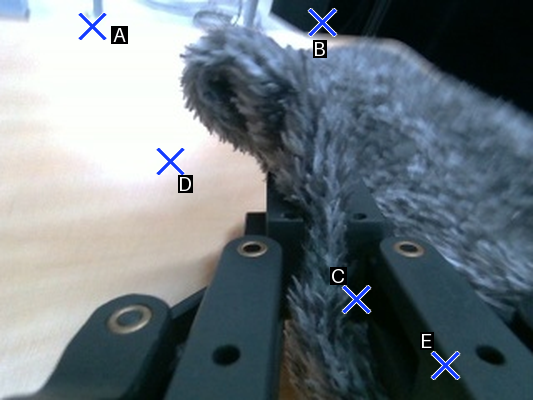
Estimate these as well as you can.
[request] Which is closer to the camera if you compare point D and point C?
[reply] Point C is in front.
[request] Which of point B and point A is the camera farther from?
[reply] Point B is the farther one.
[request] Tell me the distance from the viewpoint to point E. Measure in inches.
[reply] I'd estimate 1.9 inches.
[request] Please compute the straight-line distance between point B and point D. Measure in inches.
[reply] My estimate is 73.8 inches.
